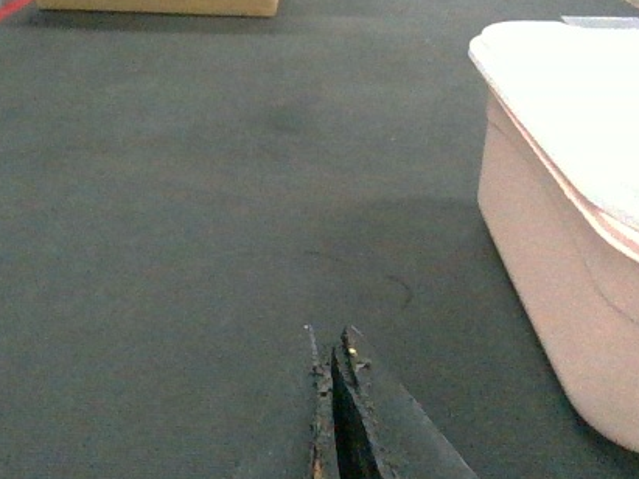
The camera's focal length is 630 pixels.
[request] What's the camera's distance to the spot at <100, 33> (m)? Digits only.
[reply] 1.030
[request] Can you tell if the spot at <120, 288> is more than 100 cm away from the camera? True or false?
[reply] False.
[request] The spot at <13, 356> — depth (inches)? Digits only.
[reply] 15.4
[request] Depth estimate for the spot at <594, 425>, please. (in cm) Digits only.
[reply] 35.5
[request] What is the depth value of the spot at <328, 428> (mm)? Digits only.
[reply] 83
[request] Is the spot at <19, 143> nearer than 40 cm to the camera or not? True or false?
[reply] False.
